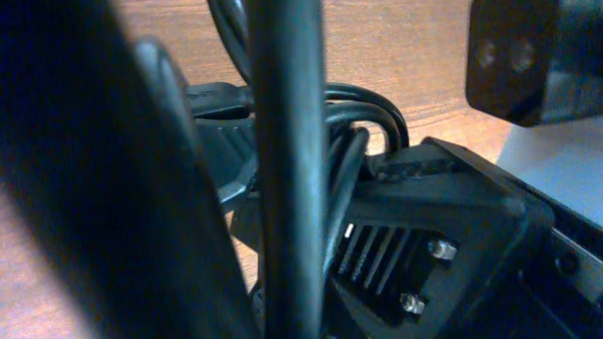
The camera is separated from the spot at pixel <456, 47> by 46 cm.
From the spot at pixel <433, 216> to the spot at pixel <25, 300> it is 29 cm.
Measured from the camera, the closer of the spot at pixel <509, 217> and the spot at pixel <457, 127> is the spot at pixel <509, 217>.
